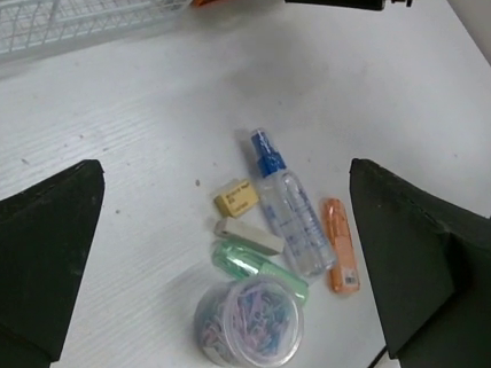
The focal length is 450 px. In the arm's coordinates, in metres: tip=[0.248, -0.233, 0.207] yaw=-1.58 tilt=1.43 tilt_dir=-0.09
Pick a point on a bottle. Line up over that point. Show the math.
Bottle: at (291, 217)
Where the gripper would land: (89, 272)
Offset right in the picture: about 0.153 m
Offset up in the picture: about 0.055 m
Picture right, in the arm's axes = (cos(yaw), sin(yaw)) = (cos(-1.58), sin(-1.58)) = (-0.009, -1.000)
Picture up, in the arm's axes = (-sin(yaw), cos(yaw)) = (1.000, -0.009)
Move = offset right * picture right + offset up * picture up = 0.153 * (-0.009, -1.000) + 0.055 * (1.000, -0.009) = (0.054, -0.153) m
New position = tip + move = (0.248, -0.233) + (0.054, -0.153) = (0.302, -0.386) m
Length of the move = sqrt(0.054^2 + (-0.153)^2) = 0.162 m
Lined up before moving (within 0.02 m)? 0.162 >= 0.02, so no
